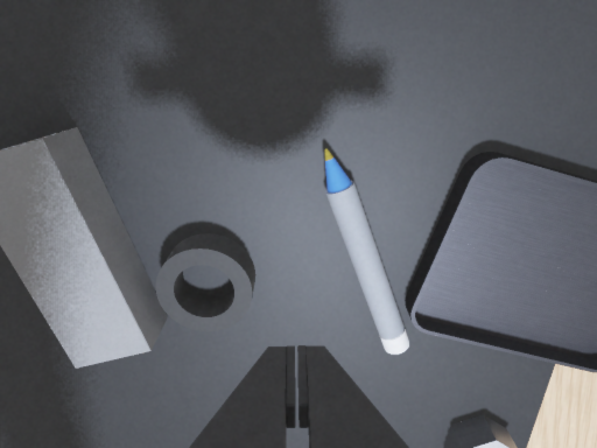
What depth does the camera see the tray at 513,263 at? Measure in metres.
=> 0.227
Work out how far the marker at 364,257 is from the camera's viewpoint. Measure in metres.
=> 0.212
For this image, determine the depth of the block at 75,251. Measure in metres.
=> 0.193
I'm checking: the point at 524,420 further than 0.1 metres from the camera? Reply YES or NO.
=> YES.
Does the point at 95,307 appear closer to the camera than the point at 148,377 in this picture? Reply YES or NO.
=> YES.
